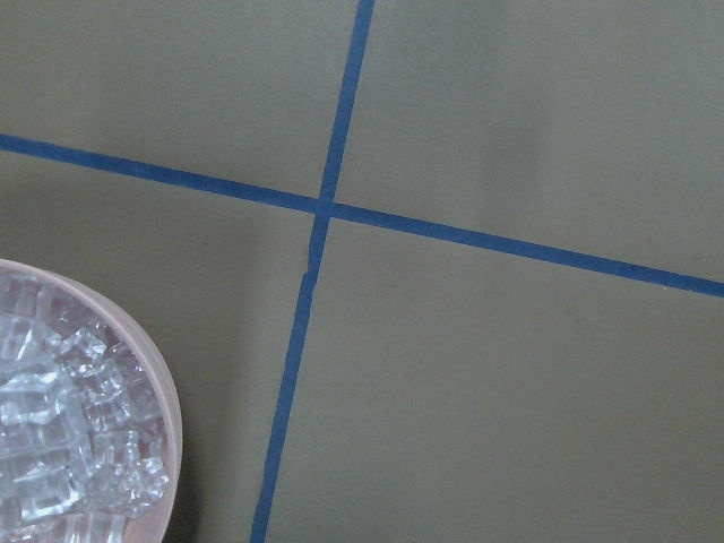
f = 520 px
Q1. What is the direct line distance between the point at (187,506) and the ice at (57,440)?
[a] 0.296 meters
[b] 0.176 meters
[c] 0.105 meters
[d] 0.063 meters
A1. [c]

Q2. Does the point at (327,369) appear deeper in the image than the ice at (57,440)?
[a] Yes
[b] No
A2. [a]

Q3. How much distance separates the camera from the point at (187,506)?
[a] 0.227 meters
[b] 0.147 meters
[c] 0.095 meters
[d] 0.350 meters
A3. [d]

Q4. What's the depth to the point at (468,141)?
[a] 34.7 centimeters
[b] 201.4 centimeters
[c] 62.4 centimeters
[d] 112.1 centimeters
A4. [a]

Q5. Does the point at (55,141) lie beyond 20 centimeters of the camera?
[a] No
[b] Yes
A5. [b]

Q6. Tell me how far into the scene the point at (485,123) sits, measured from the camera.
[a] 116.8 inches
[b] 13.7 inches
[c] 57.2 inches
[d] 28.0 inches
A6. [b]

